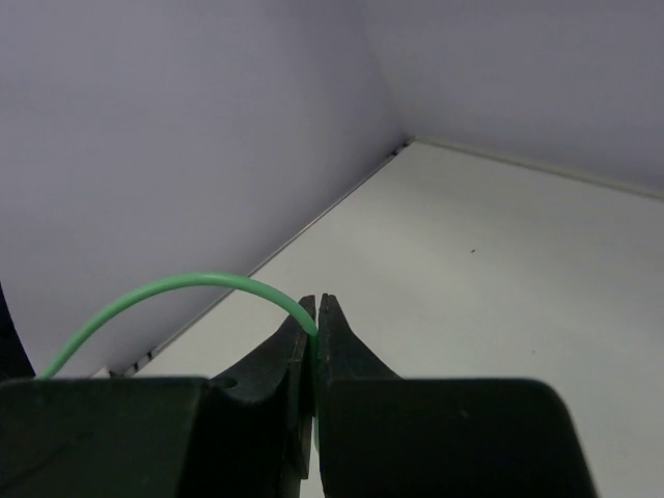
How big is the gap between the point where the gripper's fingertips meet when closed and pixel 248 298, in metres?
0.556

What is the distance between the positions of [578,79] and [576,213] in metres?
0.155

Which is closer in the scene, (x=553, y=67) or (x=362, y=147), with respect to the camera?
(x=553, y=67)

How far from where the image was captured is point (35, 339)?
0.657 meters

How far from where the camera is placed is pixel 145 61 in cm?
59.8

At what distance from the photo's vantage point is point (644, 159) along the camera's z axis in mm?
463

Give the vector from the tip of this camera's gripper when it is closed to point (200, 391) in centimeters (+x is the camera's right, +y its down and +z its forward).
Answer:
(-0.6, -0.8, -11.6)

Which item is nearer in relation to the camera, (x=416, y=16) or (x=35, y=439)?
(x=35, y=439)

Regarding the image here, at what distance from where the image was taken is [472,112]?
2.096 feet

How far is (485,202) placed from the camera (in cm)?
58.6

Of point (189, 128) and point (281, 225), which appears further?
point (281, 225)

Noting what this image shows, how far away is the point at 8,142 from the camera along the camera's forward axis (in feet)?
1.820

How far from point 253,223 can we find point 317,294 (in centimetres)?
23.1

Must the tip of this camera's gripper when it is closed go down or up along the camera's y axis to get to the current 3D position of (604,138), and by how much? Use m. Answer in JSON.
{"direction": "up", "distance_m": 0.155}

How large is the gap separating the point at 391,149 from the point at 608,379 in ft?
2.005

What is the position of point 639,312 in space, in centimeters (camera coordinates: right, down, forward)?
(28.9, 5.7, 38.3)

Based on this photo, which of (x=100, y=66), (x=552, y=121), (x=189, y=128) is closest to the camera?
(x=552, y=121)

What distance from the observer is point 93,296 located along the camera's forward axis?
2.222 feet

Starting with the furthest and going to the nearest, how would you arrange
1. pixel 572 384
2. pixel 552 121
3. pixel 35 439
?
1. pixel 552 121
2. pixel 572 384
3. pixel 35 439

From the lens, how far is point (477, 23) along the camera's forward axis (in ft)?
1.707

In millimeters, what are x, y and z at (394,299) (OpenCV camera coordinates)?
(79, 62, 536)

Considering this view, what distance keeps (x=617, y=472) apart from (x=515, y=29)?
18.43 inches

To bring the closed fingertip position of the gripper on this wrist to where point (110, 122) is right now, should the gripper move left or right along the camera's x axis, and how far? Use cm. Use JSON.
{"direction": "left", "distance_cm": 32.7}

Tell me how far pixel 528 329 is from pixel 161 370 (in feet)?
1.785

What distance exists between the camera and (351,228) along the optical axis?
0.691 meters

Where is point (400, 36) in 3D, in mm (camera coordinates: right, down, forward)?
(108, -347, 656)

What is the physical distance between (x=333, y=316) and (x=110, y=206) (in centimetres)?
63.9
